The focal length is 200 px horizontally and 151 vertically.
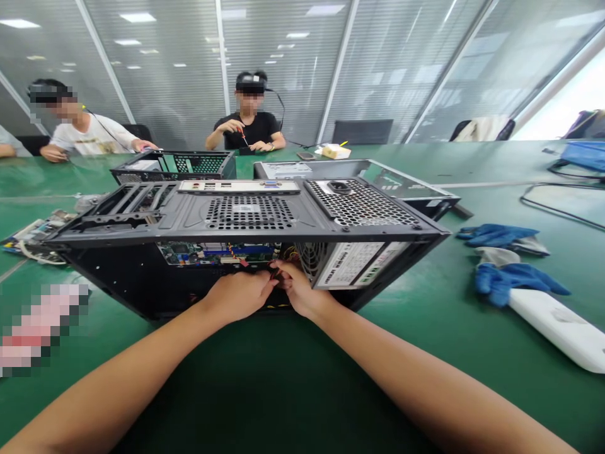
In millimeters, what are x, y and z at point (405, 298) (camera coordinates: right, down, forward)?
(188, 186, 456)

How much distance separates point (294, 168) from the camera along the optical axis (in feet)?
2.205

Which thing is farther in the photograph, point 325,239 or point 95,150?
point 95,150

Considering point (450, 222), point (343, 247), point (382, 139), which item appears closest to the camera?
point (343, 247)

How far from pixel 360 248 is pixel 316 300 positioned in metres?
0.144

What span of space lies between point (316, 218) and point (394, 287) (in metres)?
0.364

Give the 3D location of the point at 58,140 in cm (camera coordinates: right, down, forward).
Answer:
(-177.9, -87.6, 103.4)

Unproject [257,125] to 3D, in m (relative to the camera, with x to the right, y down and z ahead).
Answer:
(-0.311, -0.911, 1.342)

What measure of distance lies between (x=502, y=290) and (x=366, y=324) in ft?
1.111

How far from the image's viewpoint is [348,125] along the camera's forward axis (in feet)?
5.863

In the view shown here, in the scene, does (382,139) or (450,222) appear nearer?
(450,222)

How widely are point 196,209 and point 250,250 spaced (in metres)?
0.216

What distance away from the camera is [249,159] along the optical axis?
118.8 cm

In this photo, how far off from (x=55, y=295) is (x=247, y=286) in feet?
1.145

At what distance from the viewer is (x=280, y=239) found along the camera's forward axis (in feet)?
0.577

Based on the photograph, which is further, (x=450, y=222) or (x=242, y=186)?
(x=450, y=222)

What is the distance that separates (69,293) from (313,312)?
0.427 meters

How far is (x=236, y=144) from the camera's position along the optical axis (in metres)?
1.423

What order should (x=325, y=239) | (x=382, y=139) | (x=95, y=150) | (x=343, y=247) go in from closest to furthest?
(x=325, y=239)
(x=343, y=247)
(x=95, y=150)
(x=382, y=139)

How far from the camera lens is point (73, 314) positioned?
25.1cm

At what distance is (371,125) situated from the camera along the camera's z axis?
190.8 centimetres

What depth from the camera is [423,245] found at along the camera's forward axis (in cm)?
22.4

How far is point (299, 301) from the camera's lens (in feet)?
1.032
